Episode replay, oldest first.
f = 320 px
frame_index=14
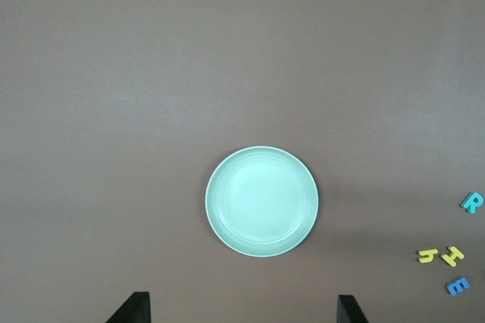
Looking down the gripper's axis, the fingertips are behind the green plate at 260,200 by 0.420 metres.
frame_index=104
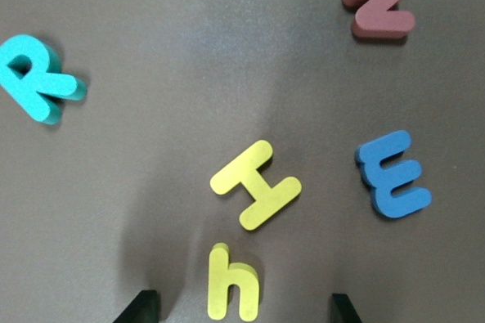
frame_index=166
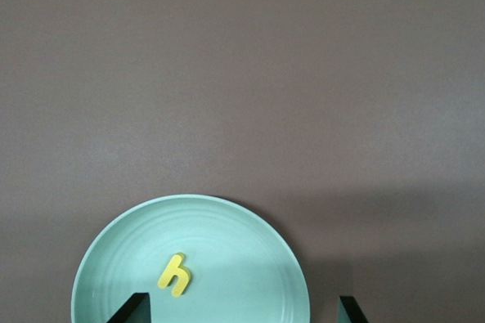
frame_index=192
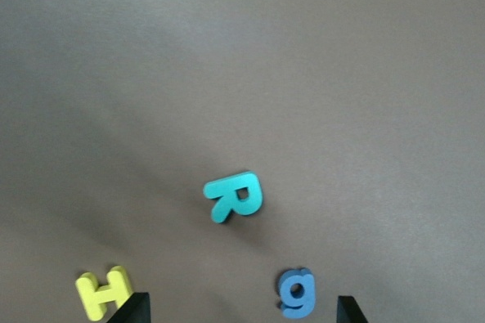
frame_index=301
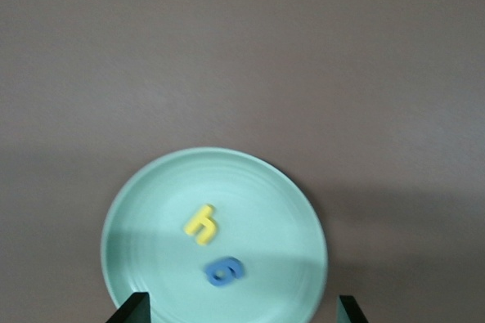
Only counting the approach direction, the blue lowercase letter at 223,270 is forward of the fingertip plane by 0.133 metres.
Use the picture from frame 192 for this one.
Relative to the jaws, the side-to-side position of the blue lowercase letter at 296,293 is 0.033 metres right.
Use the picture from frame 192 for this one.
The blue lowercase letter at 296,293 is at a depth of 0.221 metres.
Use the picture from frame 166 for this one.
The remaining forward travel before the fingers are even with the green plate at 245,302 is 0.117 metres.
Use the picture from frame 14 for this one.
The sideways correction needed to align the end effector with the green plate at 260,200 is 0.003 metres right.
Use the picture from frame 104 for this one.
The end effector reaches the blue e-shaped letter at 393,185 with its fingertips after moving 0.068 metres right, 0.067 metres up and 0.017 metres back.
